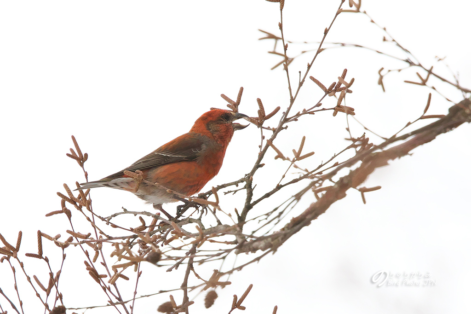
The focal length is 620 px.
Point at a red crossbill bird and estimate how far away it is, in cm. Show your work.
Position in the image: (179, 161)
Edges: (80, 188), (247, 117)
Size in pixels = √((247 − 80)² + (188 − 117)²) = 181 px
Real size ≈ 15.5 cm
Distance from the camera = focal length × real size ÷ size in pixels = 620 × 15.5 ÷ 181 = 53.1 cm
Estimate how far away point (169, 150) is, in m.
0.545
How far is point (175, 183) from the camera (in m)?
0.519
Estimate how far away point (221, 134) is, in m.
0.547
